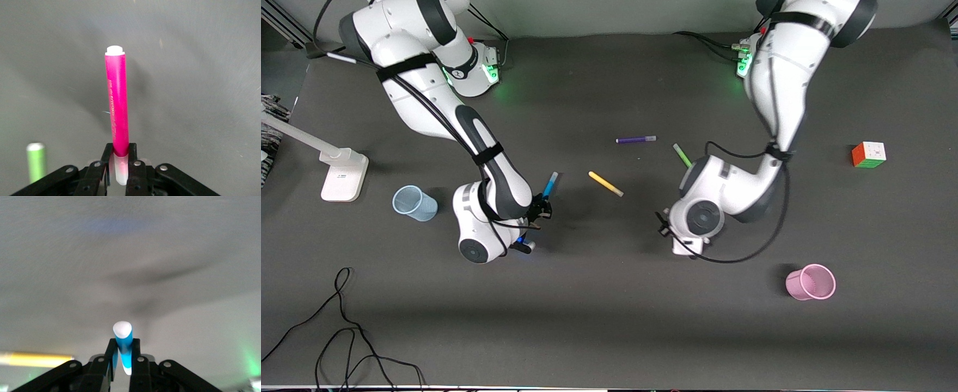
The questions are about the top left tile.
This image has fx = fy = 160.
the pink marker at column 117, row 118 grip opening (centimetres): 1.3
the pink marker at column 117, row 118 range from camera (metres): 0.126
